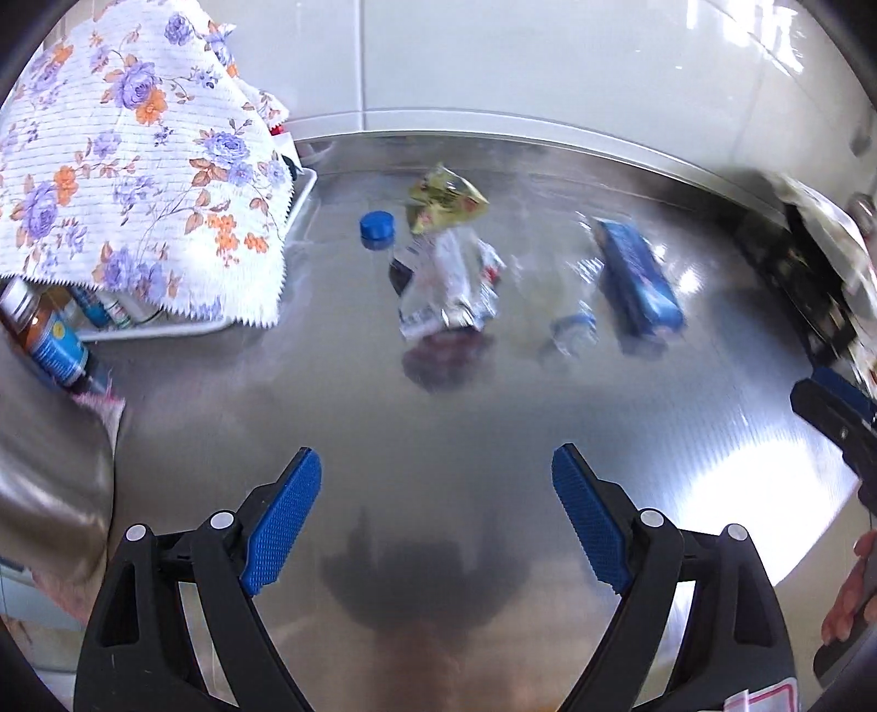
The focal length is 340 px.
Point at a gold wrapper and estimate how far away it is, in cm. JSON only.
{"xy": [442, 199], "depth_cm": 27.3}
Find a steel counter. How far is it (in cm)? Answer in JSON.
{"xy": [439, 415], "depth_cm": 19.3}
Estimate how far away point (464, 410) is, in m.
0.195
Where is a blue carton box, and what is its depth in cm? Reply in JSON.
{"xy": [636, 278], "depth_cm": 23.6}
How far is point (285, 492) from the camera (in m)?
0.086
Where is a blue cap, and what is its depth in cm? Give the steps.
Pixel: (378, 228)
Edges: (359, 232), (395, 229)
Apparent size = sqrt((395 - 359)**2 + (232 - 229)**2) = 36 px
Physical size ~ 3.1 cm
Distance from the camera = focal length * physical size / apparent size = 340 * 3.1 / 36 = 29.3 cm
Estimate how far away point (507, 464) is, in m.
0.178
